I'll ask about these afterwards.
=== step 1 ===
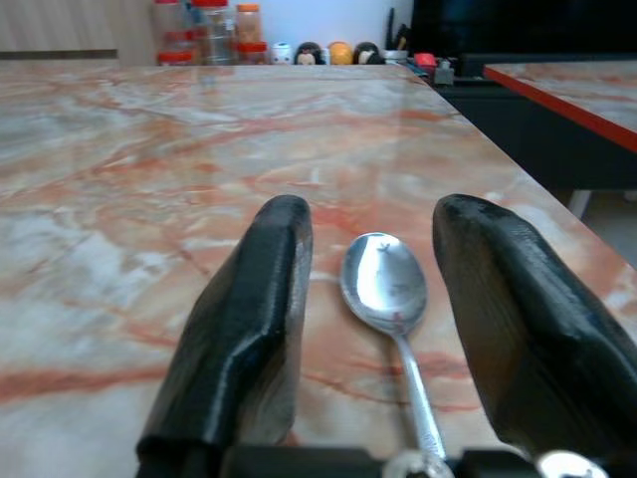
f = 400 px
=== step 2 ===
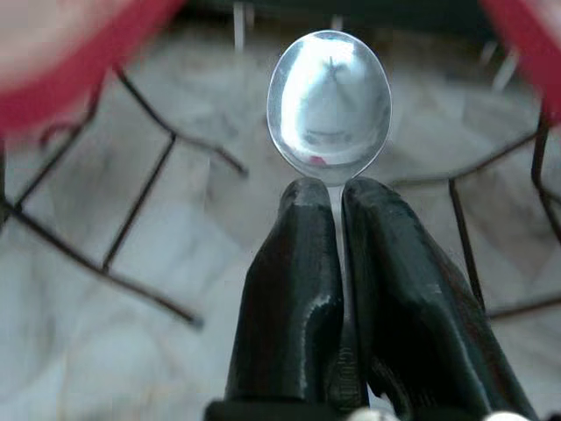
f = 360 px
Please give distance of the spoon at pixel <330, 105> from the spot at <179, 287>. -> Approx. 31.8 in.
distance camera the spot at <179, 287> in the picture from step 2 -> Approx. 33.2 in.
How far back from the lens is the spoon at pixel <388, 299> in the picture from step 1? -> Approx. 6.9 in.
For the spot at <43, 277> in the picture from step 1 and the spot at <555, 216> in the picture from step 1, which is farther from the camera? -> The spot at <555, 216> in the picture from step 1.
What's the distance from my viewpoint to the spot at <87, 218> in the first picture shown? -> Approx. 10.5 in.
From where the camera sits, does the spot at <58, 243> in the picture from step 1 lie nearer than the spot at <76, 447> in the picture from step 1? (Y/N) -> N.
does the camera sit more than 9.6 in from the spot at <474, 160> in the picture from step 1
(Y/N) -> Y.
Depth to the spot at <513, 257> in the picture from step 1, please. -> Approx. 2.6 in.
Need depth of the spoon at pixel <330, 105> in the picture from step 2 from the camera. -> Approx. 4.6 in.
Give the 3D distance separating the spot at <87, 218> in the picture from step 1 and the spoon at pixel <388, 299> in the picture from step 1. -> Approx. 8.3 in.
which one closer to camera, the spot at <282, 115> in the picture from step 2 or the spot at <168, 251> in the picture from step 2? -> The spot at <282, 115> in the picture from step 2.
